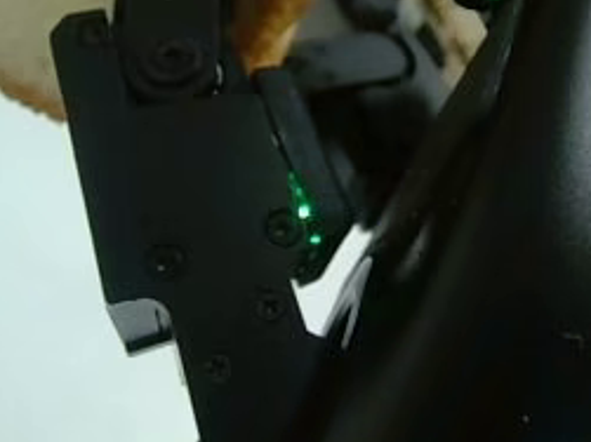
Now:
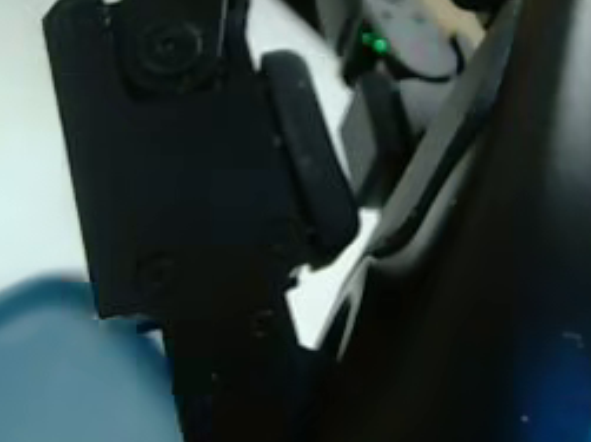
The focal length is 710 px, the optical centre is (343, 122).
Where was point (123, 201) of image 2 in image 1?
on the gripper
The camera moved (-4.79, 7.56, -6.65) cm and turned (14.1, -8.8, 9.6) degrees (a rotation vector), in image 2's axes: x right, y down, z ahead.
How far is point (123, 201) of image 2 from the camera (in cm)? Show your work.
Match in image 1: it moves with the camera, so can't triangulate
Depth ≈ 7.4 cm
